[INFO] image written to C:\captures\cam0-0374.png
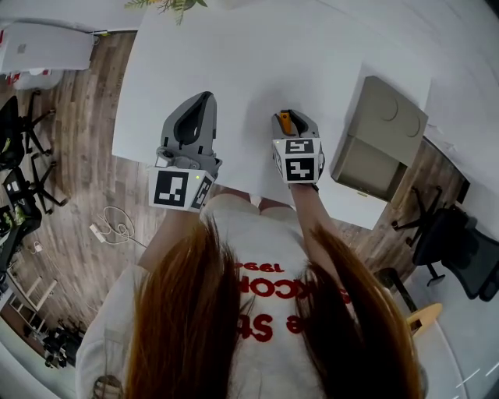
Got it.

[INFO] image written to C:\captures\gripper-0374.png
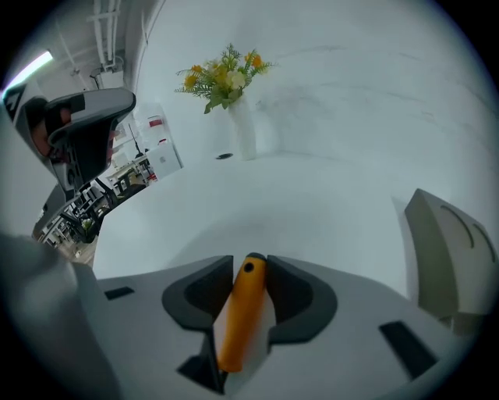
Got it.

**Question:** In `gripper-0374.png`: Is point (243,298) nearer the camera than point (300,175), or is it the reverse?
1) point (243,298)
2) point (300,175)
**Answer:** 1

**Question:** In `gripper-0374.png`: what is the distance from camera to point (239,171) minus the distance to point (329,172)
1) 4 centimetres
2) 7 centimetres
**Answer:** 2

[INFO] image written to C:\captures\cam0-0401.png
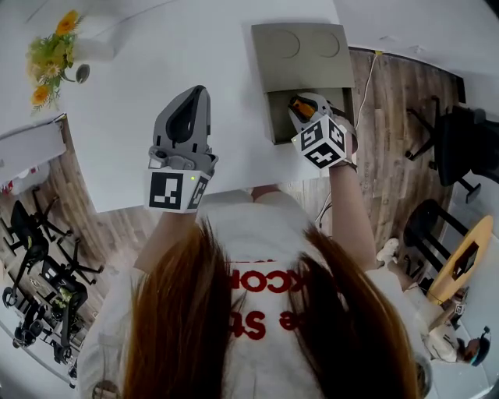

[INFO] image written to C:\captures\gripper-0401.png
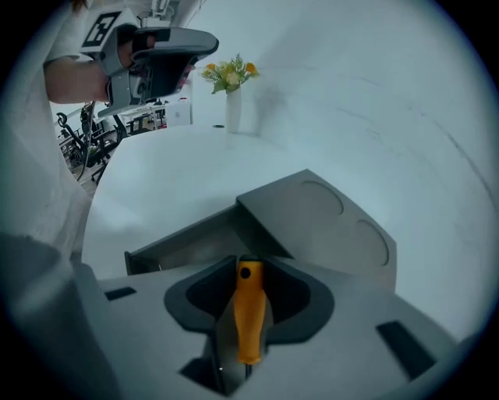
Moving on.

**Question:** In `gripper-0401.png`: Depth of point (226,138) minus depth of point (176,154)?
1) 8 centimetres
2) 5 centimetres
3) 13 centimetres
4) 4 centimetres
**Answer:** 3

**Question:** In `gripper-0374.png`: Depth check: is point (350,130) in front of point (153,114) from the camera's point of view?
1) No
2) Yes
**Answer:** 2

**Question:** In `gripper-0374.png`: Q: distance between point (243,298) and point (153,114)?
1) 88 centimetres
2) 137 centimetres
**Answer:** 2

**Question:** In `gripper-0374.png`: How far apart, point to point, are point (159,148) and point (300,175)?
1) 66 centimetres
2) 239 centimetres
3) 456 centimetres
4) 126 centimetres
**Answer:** 4

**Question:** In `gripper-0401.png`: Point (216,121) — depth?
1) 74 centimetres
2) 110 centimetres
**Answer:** 1

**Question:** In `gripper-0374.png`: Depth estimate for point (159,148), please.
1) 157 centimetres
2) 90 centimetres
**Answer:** 2

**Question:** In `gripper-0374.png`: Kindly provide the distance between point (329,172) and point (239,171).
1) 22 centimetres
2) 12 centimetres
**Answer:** 1

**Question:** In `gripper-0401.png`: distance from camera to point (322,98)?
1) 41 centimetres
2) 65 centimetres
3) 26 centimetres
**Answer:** 3

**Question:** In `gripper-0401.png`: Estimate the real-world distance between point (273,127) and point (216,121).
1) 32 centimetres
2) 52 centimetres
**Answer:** 2

